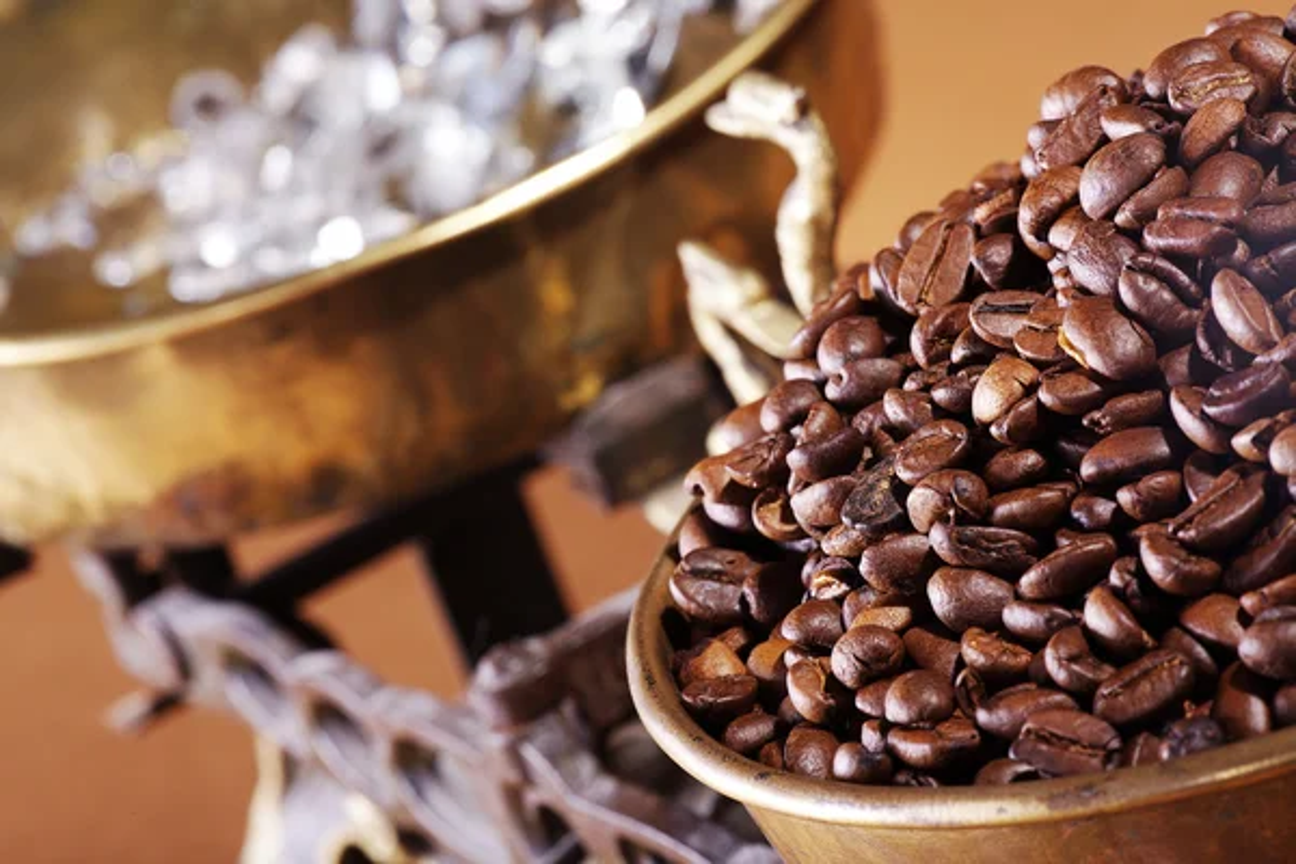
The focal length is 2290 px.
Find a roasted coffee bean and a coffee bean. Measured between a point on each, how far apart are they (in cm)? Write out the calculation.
Roasted coffee bean: at (1065, 744), depth ≈ 23.9 cm
Coffee bean: at (983, 547), depth ≈ 26.0 cm
Gap in the image plane ≈ 2.0 cm
Depth gap = 26.0 − 23.9 = 2.1 cm
Straight-line distance = √(gap in the image plane² + depth gap²) = √(2.0² + 2.1²) = 2.9 cm
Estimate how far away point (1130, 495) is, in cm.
25.5
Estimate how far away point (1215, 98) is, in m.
0.27
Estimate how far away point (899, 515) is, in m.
0.27
